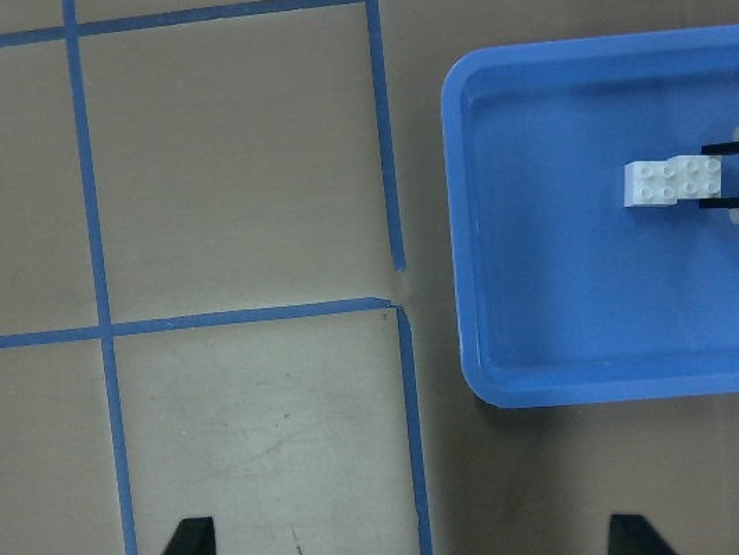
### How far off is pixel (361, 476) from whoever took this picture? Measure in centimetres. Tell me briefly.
I'd say 51.2 cm.

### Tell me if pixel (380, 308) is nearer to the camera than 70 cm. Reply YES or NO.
YES

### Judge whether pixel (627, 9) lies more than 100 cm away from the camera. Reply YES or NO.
NO

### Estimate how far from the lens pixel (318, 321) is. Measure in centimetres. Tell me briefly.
Around 51.1 cm.

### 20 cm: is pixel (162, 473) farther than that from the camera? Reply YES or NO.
YES

